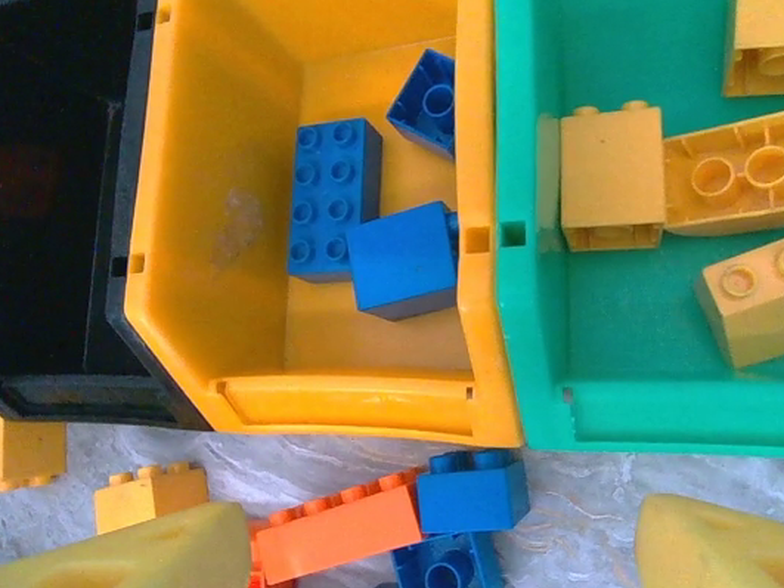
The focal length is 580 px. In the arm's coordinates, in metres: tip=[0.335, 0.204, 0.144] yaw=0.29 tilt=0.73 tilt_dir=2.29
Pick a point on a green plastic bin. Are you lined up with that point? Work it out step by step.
Green plastic bin: pixel (659, 392)
Where the gripper would land if lowered vertically: (563, 469)
Gap right in the picture ≈ 0.035 m
Gap up in the picture ≈ 0.024 m
Picture right, in the arm's axes = (cos(yaw), sin(yaw)) = (cos(0.29), sin(0.29)) = (0.958, 0.286)
Picture up, in the arm's axes = (-sin(yaw), cos(yaw)) = (-0.286, 0.958)
Move = gap right × picture right + gap up × picture up = 0.035 × (0.958, 0.286) + 0.024 × (-0.286, 0.958) = (0.027, 0.033) m
Goal = tip + move = (0.335, 0.204) + (0.027, 0.033) = (0.362, 0.237) m
Distance to move = √(0.027² + 0.033²) = 0.043 m
Lined up (within 0.02 m)? 0.043 ≥ 0.02, so no
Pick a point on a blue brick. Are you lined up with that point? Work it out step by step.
Blue brick: pixel (337, 167)
Where the gripper would land if lowered vertically: (563, 469)
Gap right in the picture ≈ -0.077 m
Gap up in the picture ≈ 0.119 m
Picture right, in the arm's axes = (cos(yaw), sin(yaw)) = (cos(0.29), sin(0.29)) = (0.958, 0.286)
Picture up, in the arm's axes = (-sin(yaw), cos(yaw)) = (-0.286, 0.958)
Move = gap right × picture right + gap up × picture up = -0.077 × (0.958, 0.286) + 0.119 × (-0.286, 0.958) = (-0.108, 0.092) m
Goal = tip + move = (0.335, 0.204) + (-0.108, 0.092) = (0.227, 0.296) m
Distance to move = √((-0.108)² + 0.092²) = 0.142 m
Lined up (within 0.02 m)? 0.142 ≥ 0.02, so no
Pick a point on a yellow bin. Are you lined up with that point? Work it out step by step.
Yellow bin: pixel (275, 42)
Where the gripper would land if lowered vertically: (563, 469)
Gap right in the picture ≈ -0.107 m
Gap up in the picture ≈ 0.181 m
Picture right, in the arm's axes = (cos(yaw), sin(yaw)) = (cos(0.29), sin(0.29)) = (0.958, 0.286)
Picture up, in the arm's axes = (-sin(yaw), cos(yaw)) = (-0.286, 0.958)
Move = gap right × picture right + gap up × picture up = -0.107 × (0.958, 0.286) + 0.181 × (-0.286, 0.958) = (-0.154, 0.143) m
Goal = tip + move = (0.335, 0.204) + (-0.154, 0.143) = (0.181, 0.347) m
Distance to move = √((-0.154)² + 0.143²) = 0.210 m
Lined up (within 0.02 m)? 0.210 ≥ 0.02, so no
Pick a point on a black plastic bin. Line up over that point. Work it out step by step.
Black plastic bin: pixel (58, 40)
Where the gripper would land if lowered vertically: (563, 469)
Gap right in the picture ≈ -0.202 m
Gap up in the picture ≈ 0.189 m
Picture right, in the arm's axes = (cos(yaw), sin(yaw)) = (cos(0.29), sin(0.29)) = (0.958, 0.286)
Picture up, in the arm's axes = (-sin(yaw), cos(yaw)) = (-0.286, 0.958)
Move = gap right × picture right + gap up × picture up = -0.202 × (0.958, 0.286) + 0.189 × (-0.286, 0.958) = (-0.248, 0.123) m
Goal = tip + move = (0.335, 0.204) + (-0.248, 0.123) = (0.087, 0.327) m
Distance to move = √((-0.248)² + 0.123²) = 0.277 m
Lined up before moving (within 0.02 m)? 0.277 ≥ 0.02, so no
